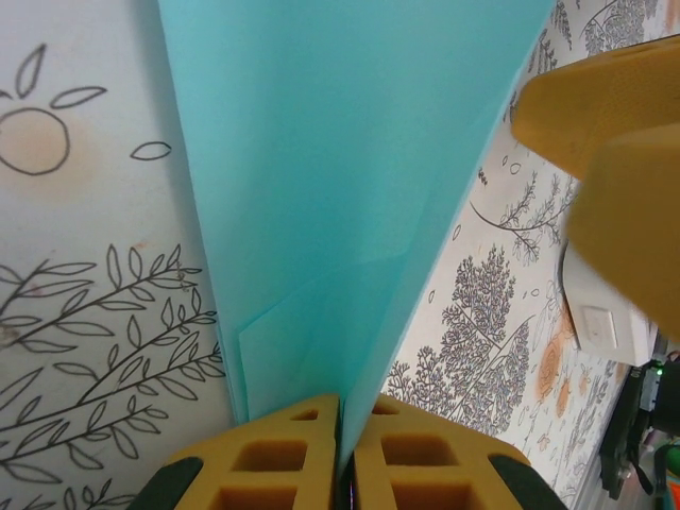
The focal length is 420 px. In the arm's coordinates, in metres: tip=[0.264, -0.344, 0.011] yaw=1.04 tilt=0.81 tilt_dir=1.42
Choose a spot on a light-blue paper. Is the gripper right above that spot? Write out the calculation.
Light-blue paper: pixel (338, 117)
Going straight down, the gripper lands at: (329, 403)
Gap right in the picture ≈ 0.004 m
Gap up in the picture ≈ 0.065 m
Picture right, in the arm's axes = (cos(yaw), sin(yaw)) = (cos(1.04), sin(1.04)) = (0.506, 0.862)
Picture up, in the arm's axes = (-sin(yaw), cos(yaw)) = (-0.862, 0.506)
Move = gap right * picture right + gap up * picture up = 0.004 * (0.506, 0.862) + 0.065 * (-0.862, 0.506) = (-0.054, 0.036) m
Target = tip + move = (0.264, -0.344) + (-0.054, 0.036) = (0.210, -0.308) m
Length of the move = sqrt((-0.054)^2 + 0.036^2) = 0.065 m
Lined up (within 0.02 m)? 0.065 >= 0.02, so no
